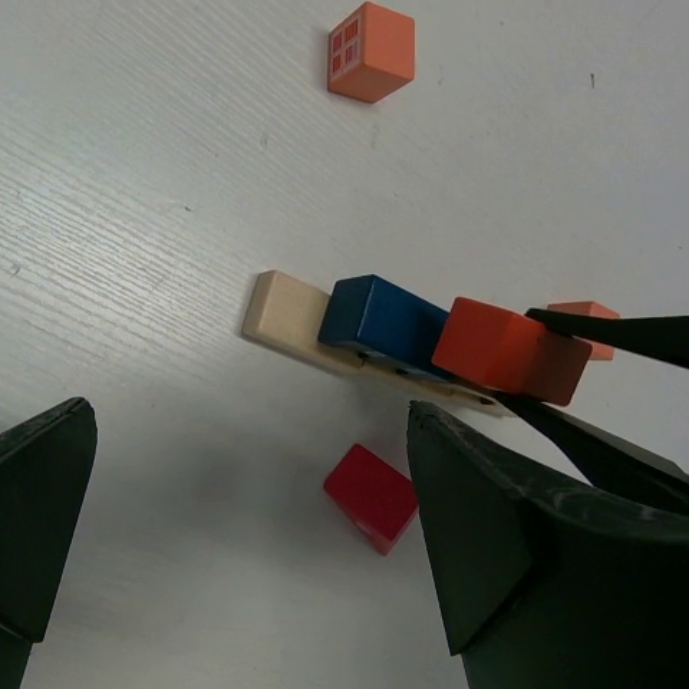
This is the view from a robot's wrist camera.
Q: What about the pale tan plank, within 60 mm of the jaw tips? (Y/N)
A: N
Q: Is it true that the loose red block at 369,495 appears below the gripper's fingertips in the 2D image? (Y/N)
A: Y
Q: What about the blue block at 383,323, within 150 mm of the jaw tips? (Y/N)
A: Y
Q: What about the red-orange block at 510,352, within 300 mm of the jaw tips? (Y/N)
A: Y
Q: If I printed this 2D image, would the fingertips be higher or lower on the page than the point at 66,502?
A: higher
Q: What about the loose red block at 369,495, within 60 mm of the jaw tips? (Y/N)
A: N
